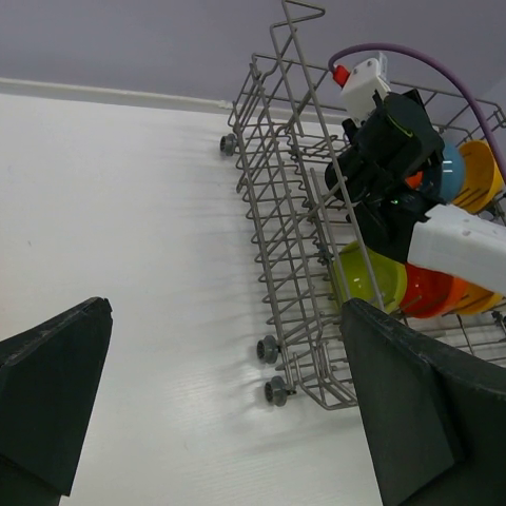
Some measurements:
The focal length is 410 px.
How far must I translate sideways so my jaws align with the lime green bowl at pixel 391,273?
Right 19.4 centimetres.

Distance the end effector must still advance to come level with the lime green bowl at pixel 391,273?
23.1 centimetres.

